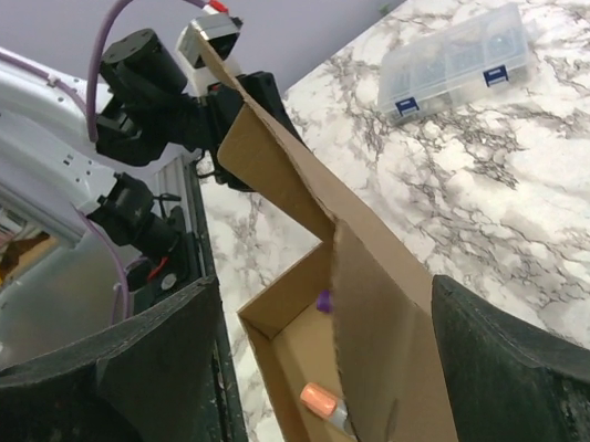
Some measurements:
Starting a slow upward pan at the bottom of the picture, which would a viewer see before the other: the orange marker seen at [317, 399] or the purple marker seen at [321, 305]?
the orange marker

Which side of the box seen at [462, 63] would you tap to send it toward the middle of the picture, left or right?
right

